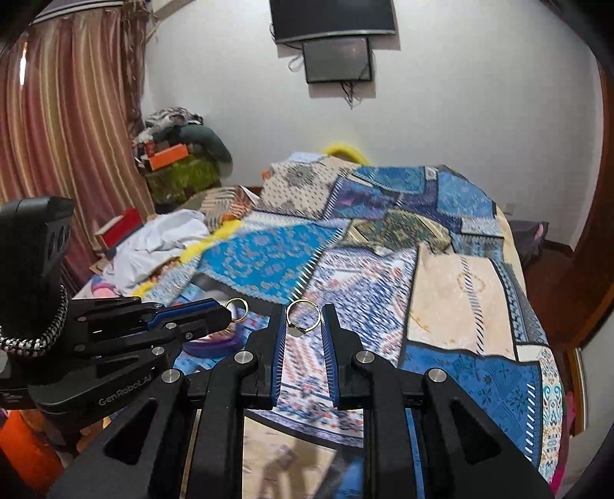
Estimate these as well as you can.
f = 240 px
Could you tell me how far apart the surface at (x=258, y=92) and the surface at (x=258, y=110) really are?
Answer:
about 14 cm
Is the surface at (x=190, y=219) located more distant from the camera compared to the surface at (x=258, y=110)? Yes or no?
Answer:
no
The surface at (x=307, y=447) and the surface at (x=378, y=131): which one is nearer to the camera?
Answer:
the surface at (x=307, y=447)
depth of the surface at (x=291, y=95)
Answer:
about 130 cm
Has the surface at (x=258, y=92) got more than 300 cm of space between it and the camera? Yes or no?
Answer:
no
